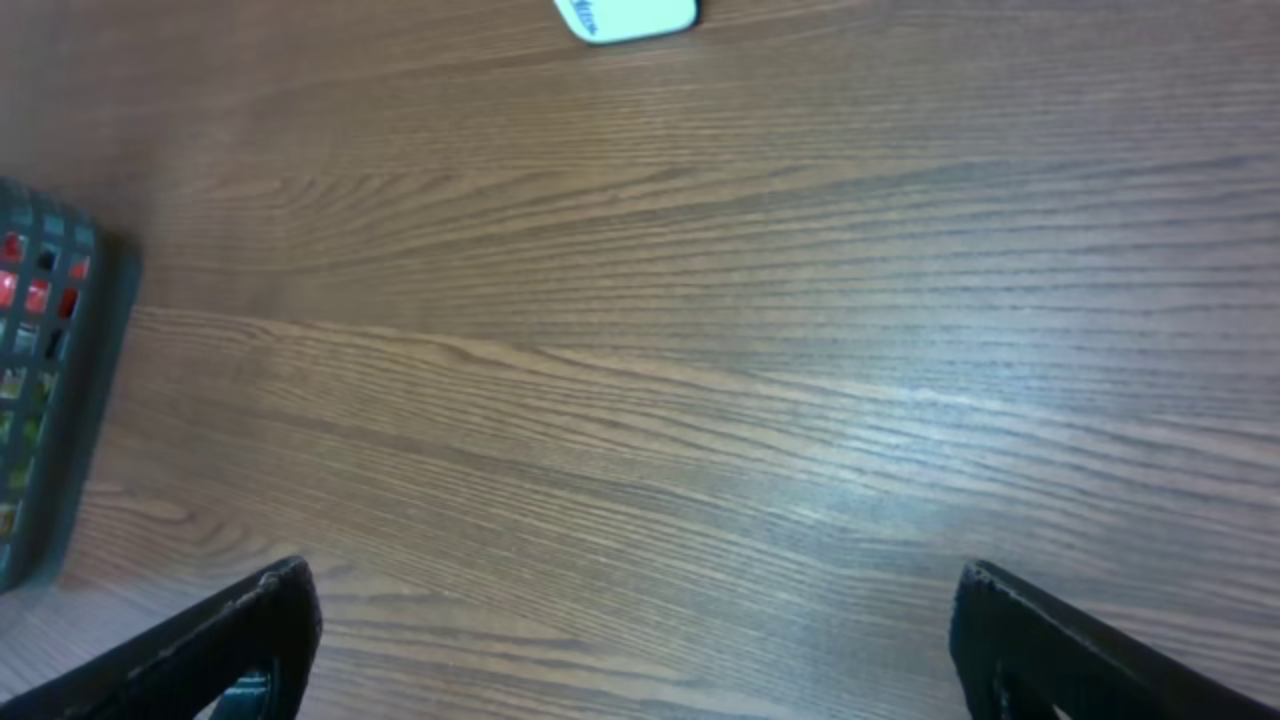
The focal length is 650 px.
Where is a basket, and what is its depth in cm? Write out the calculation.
Location: (69, 269)
Opposite edges: (69, 537), (70, 209)
Apparent size = sqrt((70 - 69)^2 + (537 - 209)^2) = 328 px
Actual size: about 29.1 cm
Distance = focal length * actual size / apparent size = 650 * 29.1 / 328 = 57.7 cm
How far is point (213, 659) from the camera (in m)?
0.072
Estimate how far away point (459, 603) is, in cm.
40.2
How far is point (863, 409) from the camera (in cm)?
32.8
